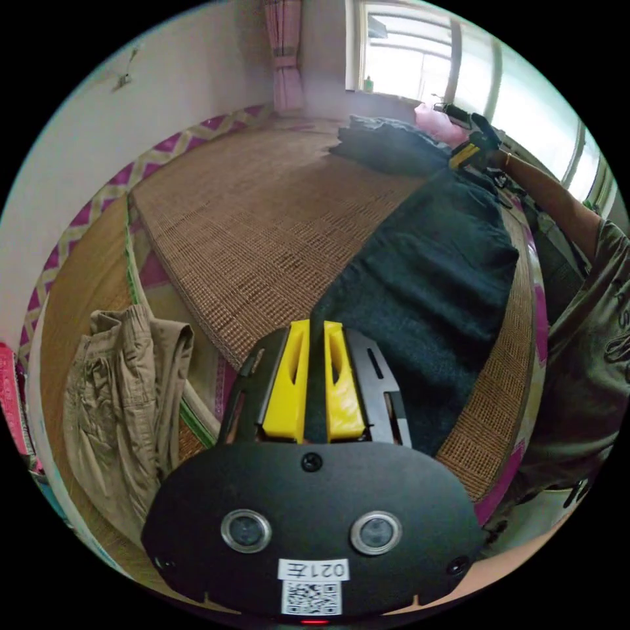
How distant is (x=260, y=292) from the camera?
24.7cm

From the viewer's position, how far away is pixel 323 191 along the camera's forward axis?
358 millimetres

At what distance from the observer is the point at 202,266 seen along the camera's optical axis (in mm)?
267

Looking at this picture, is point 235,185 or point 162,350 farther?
point 235,185

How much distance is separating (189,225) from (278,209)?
0.689ft

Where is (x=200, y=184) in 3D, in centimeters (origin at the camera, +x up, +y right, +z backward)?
(43.2, -37.6, -42.4)

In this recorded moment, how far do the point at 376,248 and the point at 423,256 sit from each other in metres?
0.077

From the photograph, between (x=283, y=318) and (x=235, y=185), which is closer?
(x=283, y=318)

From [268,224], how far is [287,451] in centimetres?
34.8

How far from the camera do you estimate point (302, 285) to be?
253 mm

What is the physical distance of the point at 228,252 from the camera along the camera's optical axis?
27.9 cm

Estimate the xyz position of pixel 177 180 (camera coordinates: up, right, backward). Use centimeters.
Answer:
(56.5, -56.8, -48.2)

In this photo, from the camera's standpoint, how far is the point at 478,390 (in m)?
0.190

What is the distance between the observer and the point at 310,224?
1.008ft

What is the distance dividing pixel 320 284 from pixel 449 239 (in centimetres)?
26.6

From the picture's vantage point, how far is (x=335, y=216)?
0.316 m

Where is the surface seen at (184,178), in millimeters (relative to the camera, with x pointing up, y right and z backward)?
(547, -517, -475)

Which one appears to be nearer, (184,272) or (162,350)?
(162,350)

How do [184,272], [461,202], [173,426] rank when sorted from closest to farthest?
1. [173,426]
2. [184,272]
3. [461,202]

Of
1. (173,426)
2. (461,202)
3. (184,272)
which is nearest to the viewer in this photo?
(173,426)

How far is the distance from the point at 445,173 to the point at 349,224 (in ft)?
1.453

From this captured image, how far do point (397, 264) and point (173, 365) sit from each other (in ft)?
1.088

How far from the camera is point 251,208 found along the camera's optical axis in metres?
0.336
